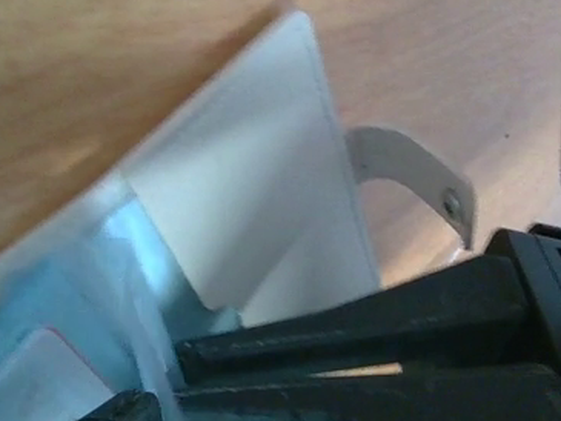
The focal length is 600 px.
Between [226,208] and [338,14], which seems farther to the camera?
[338,14]

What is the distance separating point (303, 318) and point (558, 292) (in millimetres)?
58

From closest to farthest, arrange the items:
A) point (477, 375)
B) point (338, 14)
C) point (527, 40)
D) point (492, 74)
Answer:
point (477, 375) → point (338, 14) → point (492, 74) → point (527, 40)

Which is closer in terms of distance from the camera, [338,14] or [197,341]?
[197,341]

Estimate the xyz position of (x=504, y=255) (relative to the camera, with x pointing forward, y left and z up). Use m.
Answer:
(0.143, -0.055, -0.011)

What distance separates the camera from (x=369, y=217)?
19.5 centimetres

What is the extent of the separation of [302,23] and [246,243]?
52 millimetres

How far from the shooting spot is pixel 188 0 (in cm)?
11.4

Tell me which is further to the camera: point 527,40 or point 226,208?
point 527,40

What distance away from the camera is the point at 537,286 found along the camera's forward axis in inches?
5.10

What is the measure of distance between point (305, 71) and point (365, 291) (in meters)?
0.081

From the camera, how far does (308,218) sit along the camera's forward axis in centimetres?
15.8

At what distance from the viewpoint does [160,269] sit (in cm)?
12.1

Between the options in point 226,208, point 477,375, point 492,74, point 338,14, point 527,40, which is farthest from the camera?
point 527,40

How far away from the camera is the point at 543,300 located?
12.6cm

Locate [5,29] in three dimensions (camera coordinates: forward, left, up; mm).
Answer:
(91, 39, 26)

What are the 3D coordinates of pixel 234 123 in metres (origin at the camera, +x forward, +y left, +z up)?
(0.128, 0.009, 0.018)

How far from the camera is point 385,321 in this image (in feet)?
0.409

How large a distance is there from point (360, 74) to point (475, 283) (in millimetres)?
69

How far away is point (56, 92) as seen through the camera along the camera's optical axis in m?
0.099

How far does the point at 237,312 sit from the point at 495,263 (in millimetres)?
61

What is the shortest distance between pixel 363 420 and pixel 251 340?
30 millimetres

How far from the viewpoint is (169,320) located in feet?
0.413
